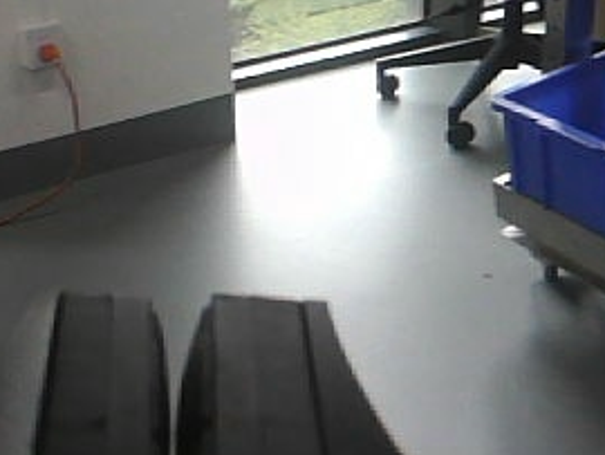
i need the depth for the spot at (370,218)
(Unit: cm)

~210.7 centimetres

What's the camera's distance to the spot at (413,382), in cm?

~166.2 centimetres

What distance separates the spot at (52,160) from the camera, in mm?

~2250 millimetres

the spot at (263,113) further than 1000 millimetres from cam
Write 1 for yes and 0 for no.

1

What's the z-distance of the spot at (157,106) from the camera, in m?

~2.342 metres

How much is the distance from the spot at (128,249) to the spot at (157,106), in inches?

~17.2 inches

